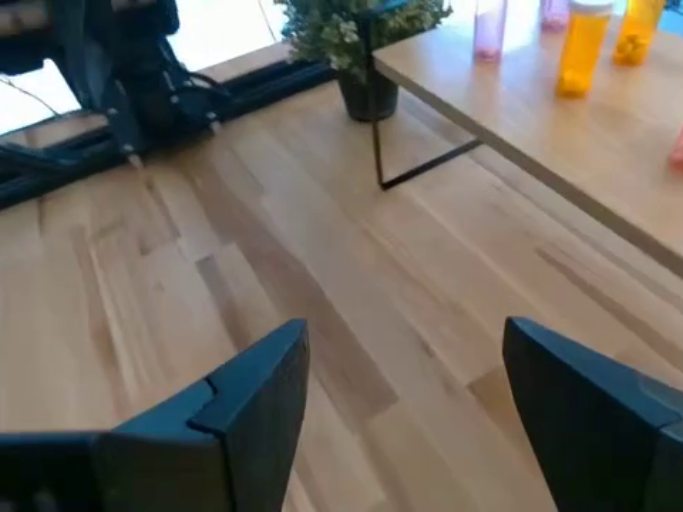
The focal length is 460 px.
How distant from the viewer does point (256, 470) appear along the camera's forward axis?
0.07m

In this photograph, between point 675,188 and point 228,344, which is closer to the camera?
point 675,188

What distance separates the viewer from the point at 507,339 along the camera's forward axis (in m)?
0.10

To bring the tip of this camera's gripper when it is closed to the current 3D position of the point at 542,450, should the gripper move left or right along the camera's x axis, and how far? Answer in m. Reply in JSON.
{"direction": "right", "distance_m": 0.021}

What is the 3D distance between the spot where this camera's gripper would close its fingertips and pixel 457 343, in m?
0.27

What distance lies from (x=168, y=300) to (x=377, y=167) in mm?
238

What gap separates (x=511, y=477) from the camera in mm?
290

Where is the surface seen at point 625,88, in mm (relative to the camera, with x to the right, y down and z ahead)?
(195, -115, 303)

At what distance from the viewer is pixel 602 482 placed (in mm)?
67

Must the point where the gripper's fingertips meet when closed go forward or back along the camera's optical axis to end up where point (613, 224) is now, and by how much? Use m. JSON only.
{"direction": "forward", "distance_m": 0.126}

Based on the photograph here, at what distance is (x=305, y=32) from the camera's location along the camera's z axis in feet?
1.54

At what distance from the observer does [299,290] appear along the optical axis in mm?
417

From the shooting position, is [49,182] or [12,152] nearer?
[12,152]

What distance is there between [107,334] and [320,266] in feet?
0.64

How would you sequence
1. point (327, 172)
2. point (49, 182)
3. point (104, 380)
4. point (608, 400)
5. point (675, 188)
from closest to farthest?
point (608, 400)
point (675, 188)
point (104, 380)
point (327, 172)
point (49, 182)

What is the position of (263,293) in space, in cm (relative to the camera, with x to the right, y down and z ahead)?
(-6.9, 3.4, 42.1)

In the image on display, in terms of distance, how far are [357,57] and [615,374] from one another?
1.430 ft

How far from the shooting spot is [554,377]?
3.15 inches

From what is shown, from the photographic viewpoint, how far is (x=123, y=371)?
15.24 inches

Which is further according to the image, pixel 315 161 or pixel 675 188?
pixel 315 161

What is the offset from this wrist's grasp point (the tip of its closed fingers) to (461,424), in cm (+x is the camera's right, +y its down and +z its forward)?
(6.7, 9.9, 20.9)

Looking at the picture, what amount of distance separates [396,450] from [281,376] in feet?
0.85

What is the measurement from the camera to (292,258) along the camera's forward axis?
0.45 meters

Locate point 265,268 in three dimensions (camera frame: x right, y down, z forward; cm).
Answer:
(-7.1, 1.1, 44.2)

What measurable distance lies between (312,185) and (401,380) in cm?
25.2

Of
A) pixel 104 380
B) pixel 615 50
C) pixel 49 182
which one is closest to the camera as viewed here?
pixel 615 50

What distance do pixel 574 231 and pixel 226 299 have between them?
0.33 meters
